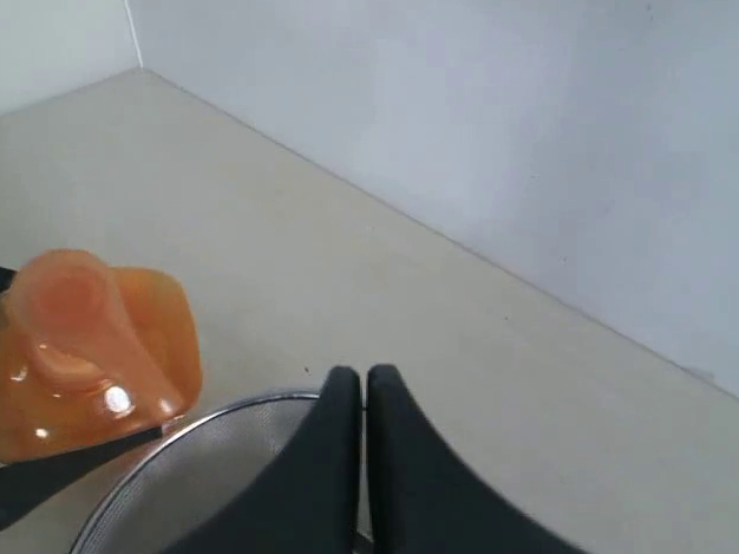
(1) the depth at point [589, 357]?
Options: 52.0 cm | 24.5 cm
Solution: 52.0 cm
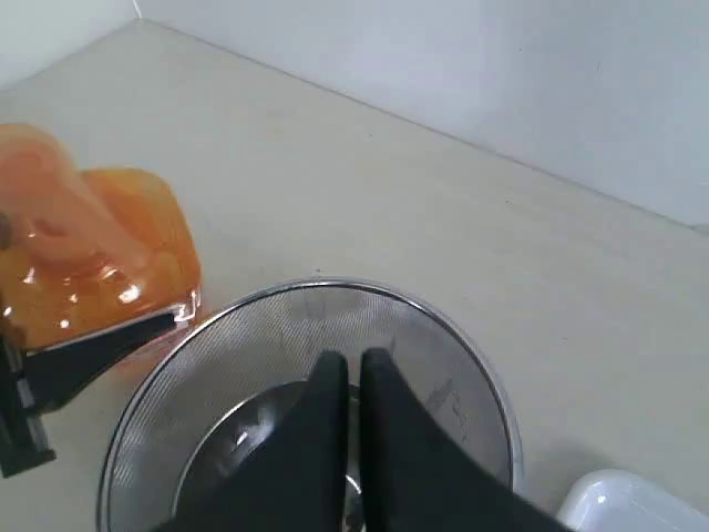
(2) the depth at point [510, 192]?
Options: 28.4 cm | 53.7 cm | 15.0 cm | 101.6 cm
Solution: 53.7 cm
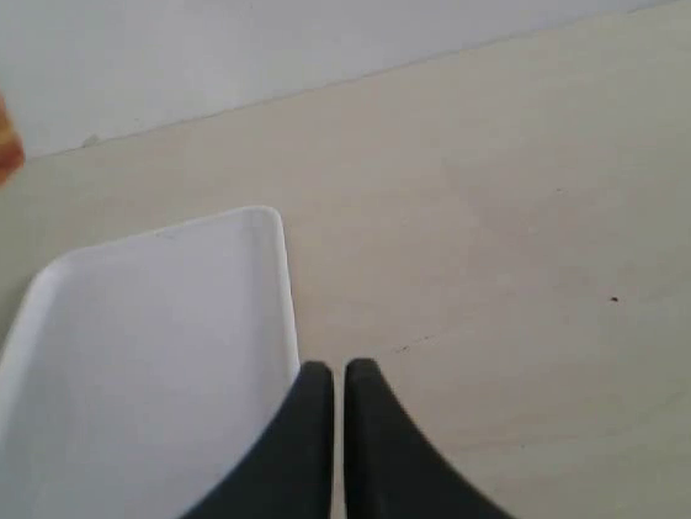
(3) the depth at point [56, 19]?
Options: 93.1 cm | 58.2 cm | 36.4 cm
Solution: 58.2 cm
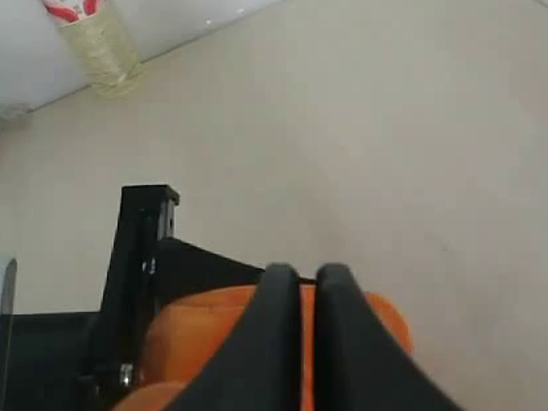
(4) the depth at point [511, 258]?
Options: 201.3 cm | 20.5 cm | 94.0 cm | 43.9 cm
Solution: 43.9 cm
